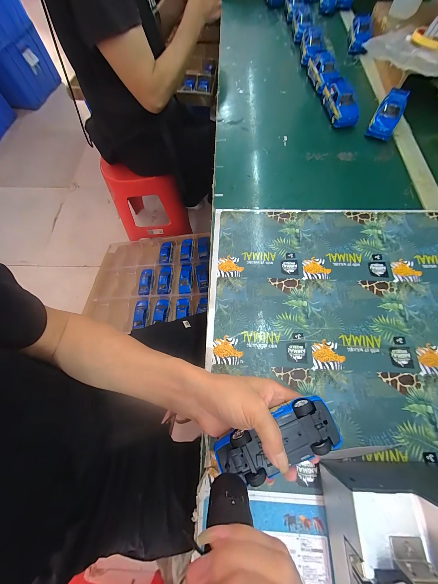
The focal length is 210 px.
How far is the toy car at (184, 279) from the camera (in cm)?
86.7
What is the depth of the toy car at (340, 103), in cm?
47.7
